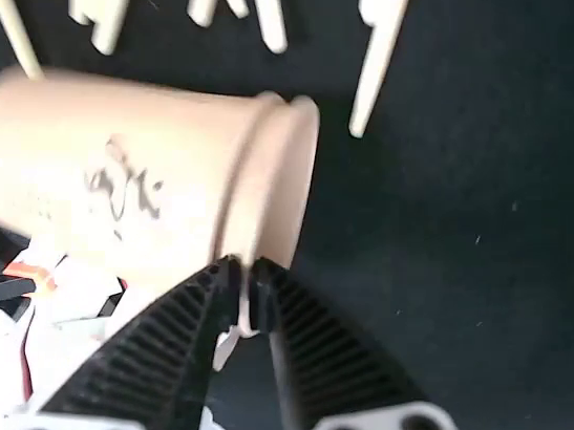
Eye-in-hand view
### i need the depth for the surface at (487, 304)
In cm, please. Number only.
21

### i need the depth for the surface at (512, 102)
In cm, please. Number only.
15

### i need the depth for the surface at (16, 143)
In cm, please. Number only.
15

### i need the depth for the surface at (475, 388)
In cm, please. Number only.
25

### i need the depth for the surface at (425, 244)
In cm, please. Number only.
19

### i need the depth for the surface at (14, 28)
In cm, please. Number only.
16

